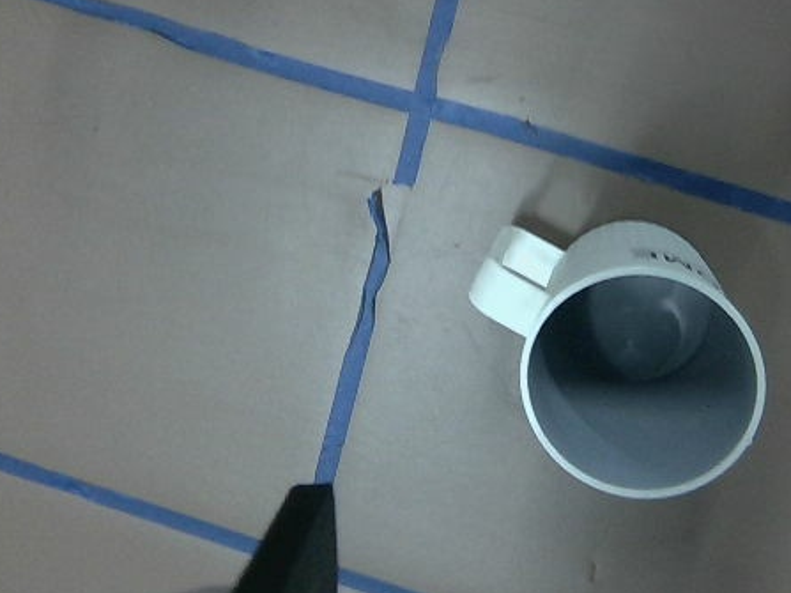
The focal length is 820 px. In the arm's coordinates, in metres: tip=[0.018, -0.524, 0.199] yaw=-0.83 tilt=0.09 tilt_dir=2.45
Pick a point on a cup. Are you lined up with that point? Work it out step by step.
Cup: pixel (643, 383)
Going straight down, the gripper lands at: (588, 276)
Error right in the picture ≈ 0.024 m
Error up in the picture ≈ -0.049 m
Picture right, in the arm's axes = (cos(yaw), sin(yaw)) = (cos(-0.83), sin(-0.83)) = (0.675, -0.738)
Picture up, in the arm's axes = (-sin(yaw), cos(yaw)) = (0.738, 0.675)
Move = error right × picture right + error up × picture up = 0.024 × (0.675, -0.738) + (-0.049) × (0.738, 0.675) = (-0.020, -0.051) m
Goal = tip + move = (0.018, -0.524) + (-0.020, -0.051) = (-0.002, -0.575) m
Distance to move = √((-0.020)² + (-0.051)²) = 0.055 m
Lined up (within 0.02 m)? 0.055 ≥ 0.02, so no
